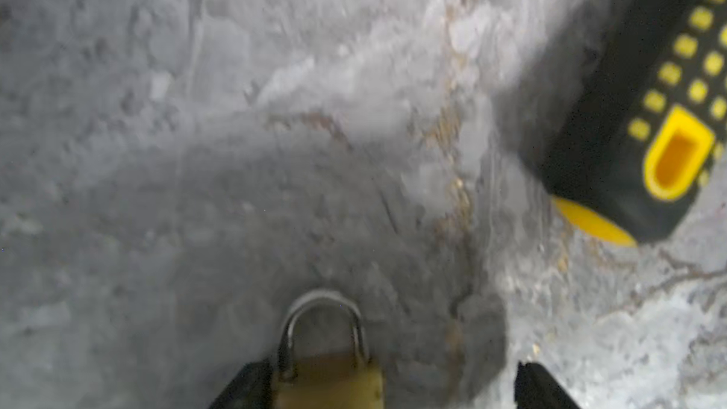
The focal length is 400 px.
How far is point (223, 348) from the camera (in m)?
0.095
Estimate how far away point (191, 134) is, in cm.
8.8
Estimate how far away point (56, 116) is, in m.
0.085
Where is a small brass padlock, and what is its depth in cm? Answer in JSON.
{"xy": [328, 388], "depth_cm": 8.7}
